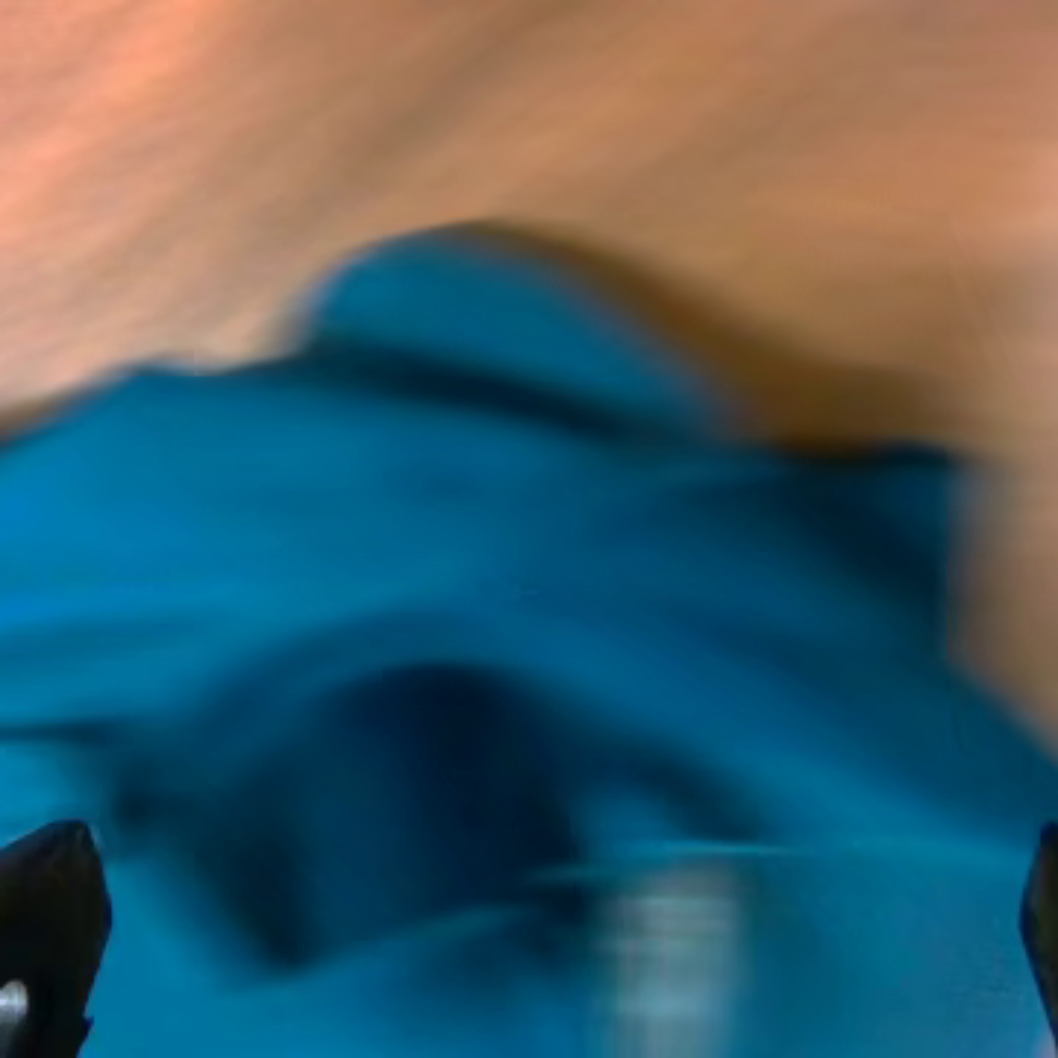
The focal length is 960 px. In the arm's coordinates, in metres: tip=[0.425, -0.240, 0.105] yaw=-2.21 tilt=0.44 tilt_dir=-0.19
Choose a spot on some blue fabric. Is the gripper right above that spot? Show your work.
Blue fabric: pixel (383, 615)
Spot straight below the gripper: (667, 661)
Gap right in the picture ≈ -0.061 m
Gap up in the picture ≈ 0.007 m
Picture right, in the arm's axes = (cos(yaw), sin(yaw)) = (cos(-2.21), sin(-2.21)) = (-0.597, -0.803)
Picture up, in the arm's axes = (-sin(yaw), cos(yaw)) = (0.803, -0.597)
Move = gap right × picture right + gap up × picture up = -0.061 × (-0.597, -0.803) + 0.007 × (0.803, -0.597) = (0.042, 0.045) m
New position = tip + move = (0.425, -0.240) + (0.042, 0.045) = (0.467, -0.195) m
Length of the move = √(0.042² + 0.045²) = 0.062 m
Lined up (within 0.02 m)? 0.062 ≥ 0.02, so no
